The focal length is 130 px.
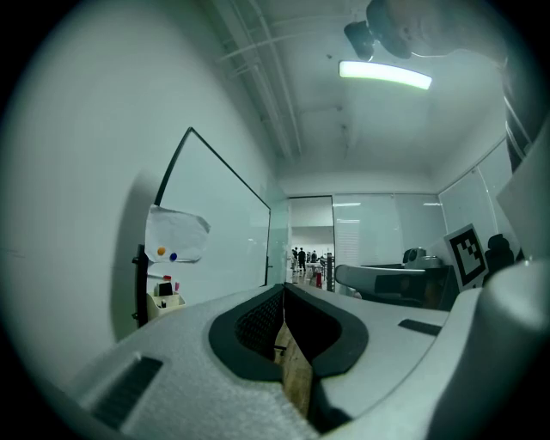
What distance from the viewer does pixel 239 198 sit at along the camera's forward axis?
960mm

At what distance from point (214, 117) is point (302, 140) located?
2.161m

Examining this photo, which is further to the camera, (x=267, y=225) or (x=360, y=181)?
(x=360, y=181)

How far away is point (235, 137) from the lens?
1433 millimetres

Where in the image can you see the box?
(163, 300)

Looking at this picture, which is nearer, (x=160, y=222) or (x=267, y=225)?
(x=160, y=222)

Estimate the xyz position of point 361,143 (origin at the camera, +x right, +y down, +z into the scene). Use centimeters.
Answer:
(192.4, -178.0, 243.8)

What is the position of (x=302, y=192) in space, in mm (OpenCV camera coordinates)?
(498, -560, 2628)

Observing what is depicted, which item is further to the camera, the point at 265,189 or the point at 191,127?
the point at 265,189

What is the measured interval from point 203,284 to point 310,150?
326.3 centimetres

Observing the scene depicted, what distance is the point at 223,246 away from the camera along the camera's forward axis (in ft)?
2.504

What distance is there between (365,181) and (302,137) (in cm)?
165.1

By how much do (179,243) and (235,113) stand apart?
1747mm

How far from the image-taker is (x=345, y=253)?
2102 mm

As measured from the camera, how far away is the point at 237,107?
141.6cm

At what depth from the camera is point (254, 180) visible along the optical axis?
1906 millimetres

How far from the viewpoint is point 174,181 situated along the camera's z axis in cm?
45.7

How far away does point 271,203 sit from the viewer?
219.6 cm
